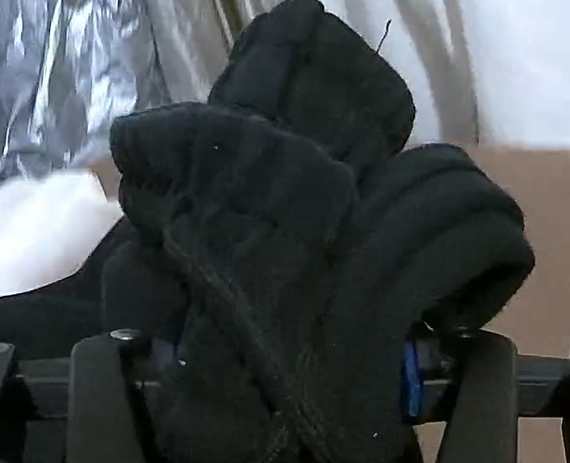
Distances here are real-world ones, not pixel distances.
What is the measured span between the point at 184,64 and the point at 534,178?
36.79 inches

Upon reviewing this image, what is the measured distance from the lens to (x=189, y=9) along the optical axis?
4.109ft

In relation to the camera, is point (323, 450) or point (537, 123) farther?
point (537, 123)

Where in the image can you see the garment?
[298, 191]

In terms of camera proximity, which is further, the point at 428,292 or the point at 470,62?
the point at 470,62

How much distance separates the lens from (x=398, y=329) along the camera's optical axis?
92 millimetres

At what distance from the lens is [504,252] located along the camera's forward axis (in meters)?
0.099

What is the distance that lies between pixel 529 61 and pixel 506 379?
65.8cm

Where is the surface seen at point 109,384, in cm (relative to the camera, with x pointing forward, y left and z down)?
(8.4, 2.5, 2.2)

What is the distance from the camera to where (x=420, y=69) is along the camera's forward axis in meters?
0.832

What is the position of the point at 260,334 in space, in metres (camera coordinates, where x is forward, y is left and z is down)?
(0.089, 0.004, 0.015)

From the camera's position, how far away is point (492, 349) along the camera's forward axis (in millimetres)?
97

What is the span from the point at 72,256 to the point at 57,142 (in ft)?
2.347

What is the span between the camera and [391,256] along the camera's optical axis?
94 millimetres

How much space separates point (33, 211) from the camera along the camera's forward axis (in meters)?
0.547

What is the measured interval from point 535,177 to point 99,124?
38.11 inches

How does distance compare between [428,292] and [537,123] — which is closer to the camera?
[428,292]

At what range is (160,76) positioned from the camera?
51.21 inches
